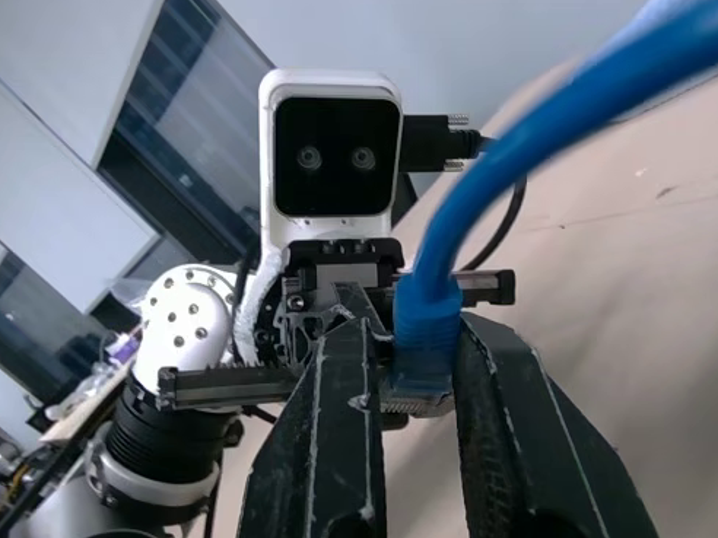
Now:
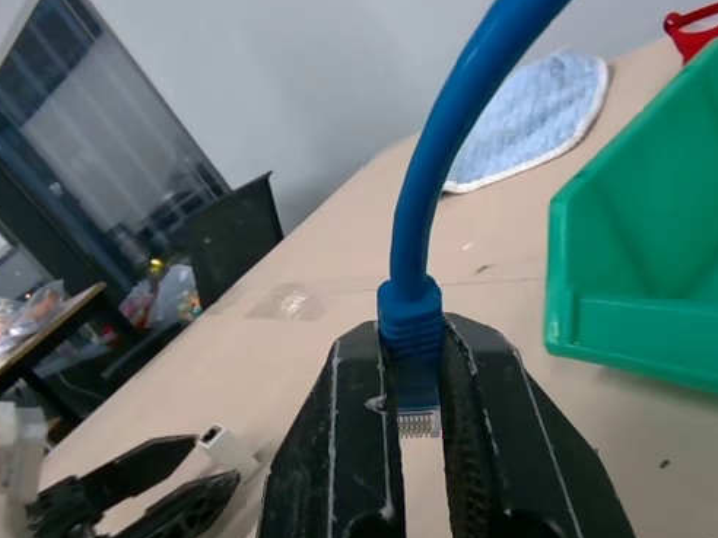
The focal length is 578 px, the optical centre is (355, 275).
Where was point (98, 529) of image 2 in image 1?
hidden
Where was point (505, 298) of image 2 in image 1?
[699, 217]
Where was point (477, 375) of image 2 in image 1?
on the gripper
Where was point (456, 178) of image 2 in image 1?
hidden
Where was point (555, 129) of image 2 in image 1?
out of view
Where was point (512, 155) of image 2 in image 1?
hidden
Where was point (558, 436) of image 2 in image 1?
on the gripper
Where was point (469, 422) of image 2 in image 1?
on the gripper
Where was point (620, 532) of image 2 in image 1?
on the gripper
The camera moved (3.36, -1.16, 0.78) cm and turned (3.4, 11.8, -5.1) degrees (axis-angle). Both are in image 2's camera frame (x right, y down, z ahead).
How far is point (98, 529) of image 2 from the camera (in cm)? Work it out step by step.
Same point in image 1: hidden, so can't triangulate
Estimated depth ≈ 40.3 cm
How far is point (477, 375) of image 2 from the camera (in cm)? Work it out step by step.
Same point in image 1: it moves with the camera, so can't triangulate
Estimated depth ≈ 7.4 cm
